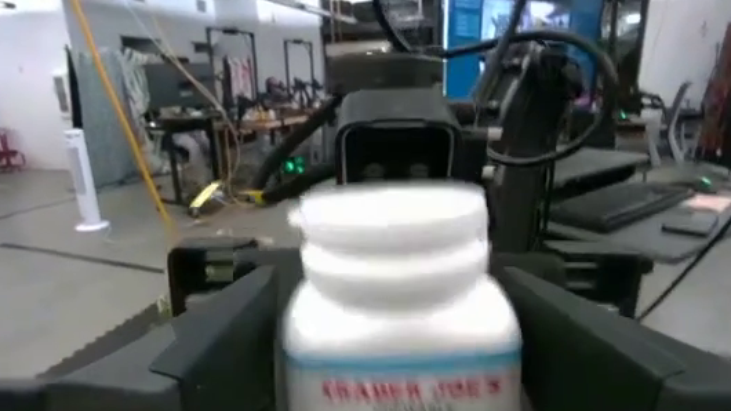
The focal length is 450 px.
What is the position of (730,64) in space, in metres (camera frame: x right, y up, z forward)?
(3.493, 1.352, 4.420)

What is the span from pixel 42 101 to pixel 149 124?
71.53 inches

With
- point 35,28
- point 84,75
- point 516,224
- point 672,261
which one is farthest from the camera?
point 35,28

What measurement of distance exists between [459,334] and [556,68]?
0.413 metres

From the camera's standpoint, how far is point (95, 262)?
10.083ft

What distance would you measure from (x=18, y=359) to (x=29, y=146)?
4042mm

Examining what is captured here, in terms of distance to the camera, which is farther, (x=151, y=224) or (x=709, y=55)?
(x=709, y=55)

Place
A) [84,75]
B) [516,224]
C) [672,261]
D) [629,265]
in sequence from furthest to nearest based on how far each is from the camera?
[84,75] > [672,261] > [516,224] > [629,265]

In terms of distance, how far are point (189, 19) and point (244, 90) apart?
104.7cm

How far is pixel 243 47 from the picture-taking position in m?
5.177

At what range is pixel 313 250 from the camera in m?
0.090

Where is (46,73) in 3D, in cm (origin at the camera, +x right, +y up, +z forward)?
(-361.0, 149.0, 489.0)

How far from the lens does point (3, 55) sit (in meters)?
4.821

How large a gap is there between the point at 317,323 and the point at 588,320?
4.8 cm

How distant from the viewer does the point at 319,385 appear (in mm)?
84

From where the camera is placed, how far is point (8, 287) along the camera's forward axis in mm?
2689

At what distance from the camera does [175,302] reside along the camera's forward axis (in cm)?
17.6

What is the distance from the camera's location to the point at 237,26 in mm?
5209

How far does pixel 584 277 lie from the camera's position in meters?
0.179

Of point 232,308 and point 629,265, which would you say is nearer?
point 232,308

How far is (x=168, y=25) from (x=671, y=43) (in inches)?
212.51

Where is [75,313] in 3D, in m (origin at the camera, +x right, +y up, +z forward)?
(-1.617, -0.603, 2.387)

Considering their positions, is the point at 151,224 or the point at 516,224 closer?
the point at 516,224
